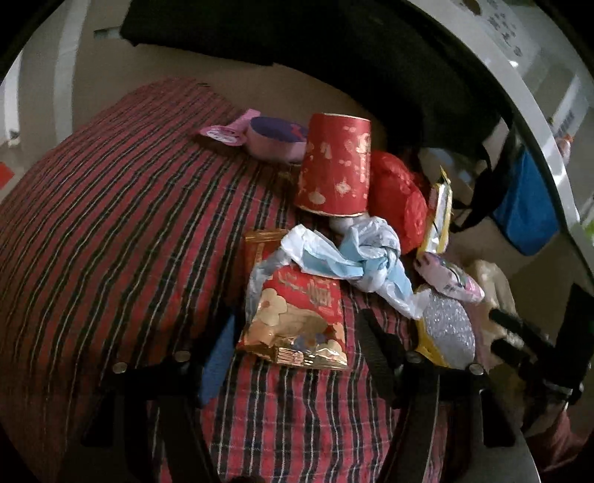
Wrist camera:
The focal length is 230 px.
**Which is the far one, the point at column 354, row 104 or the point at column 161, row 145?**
The point at column 354, row 104.

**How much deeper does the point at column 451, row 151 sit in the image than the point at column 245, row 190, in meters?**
About 0.108 m.

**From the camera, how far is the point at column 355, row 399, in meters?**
About 0.120 m.

